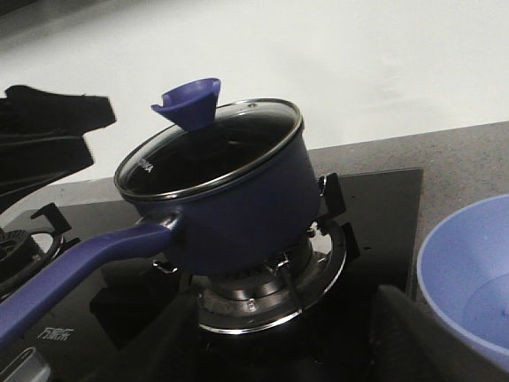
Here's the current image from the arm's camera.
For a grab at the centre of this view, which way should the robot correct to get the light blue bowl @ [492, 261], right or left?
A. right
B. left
A.

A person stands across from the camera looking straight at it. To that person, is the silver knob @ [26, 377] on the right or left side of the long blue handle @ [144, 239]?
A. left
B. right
B.

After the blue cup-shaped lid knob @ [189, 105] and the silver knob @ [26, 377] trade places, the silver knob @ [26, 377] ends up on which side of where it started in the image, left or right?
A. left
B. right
B.

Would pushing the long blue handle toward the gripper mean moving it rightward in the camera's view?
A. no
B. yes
B.

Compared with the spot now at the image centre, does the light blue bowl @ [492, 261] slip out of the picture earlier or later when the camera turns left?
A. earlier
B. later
A.

